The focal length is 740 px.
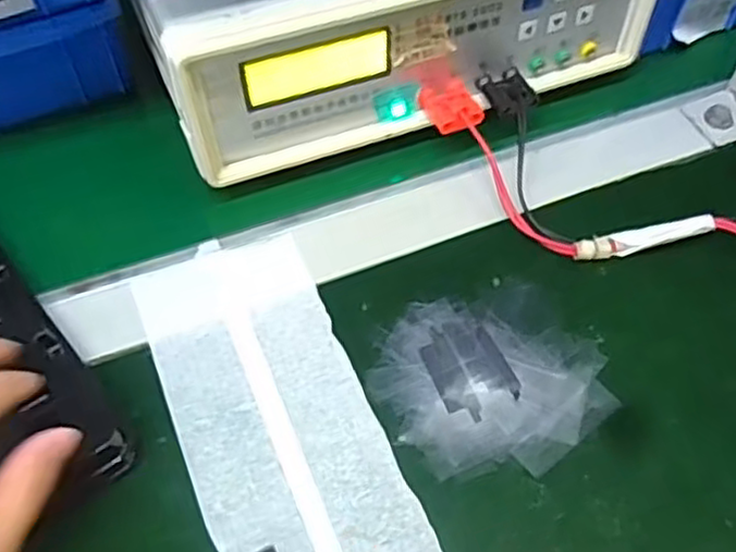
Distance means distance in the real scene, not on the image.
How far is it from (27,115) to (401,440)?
30.5 centimetres

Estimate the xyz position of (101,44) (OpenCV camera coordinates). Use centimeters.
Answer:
(-15.2, -13.3, 45.5)

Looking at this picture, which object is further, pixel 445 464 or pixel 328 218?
pixel 328 218

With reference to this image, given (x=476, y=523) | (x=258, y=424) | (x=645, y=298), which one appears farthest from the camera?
(x=645, y=298)

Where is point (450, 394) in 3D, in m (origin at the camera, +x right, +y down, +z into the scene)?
(0.041, 0.059, 0.359)

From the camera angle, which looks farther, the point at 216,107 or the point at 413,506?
the point at 216,107

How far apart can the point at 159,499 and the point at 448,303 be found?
6.72 inches

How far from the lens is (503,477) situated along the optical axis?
0.334 meters

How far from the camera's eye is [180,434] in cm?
35.0

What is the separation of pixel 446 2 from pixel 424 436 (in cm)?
22.8

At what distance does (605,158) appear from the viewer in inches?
18.08

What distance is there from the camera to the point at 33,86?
1.500ft

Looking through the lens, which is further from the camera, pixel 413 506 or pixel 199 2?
pixel 199 2

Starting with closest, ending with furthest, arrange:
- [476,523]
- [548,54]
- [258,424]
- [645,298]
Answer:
[476,523] → [258,424] → [645,298] → [548,54]

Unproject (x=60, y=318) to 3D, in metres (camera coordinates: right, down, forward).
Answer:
(-0.153, 0.023, 0.384)

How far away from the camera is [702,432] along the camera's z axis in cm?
34.6

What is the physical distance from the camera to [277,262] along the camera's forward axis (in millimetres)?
409

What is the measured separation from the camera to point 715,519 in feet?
1.041

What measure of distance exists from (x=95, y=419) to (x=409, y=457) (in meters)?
0.146

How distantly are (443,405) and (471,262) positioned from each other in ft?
0.292

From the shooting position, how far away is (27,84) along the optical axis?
1.495 feet

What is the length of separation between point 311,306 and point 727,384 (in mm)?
220

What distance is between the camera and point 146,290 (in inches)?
15.64
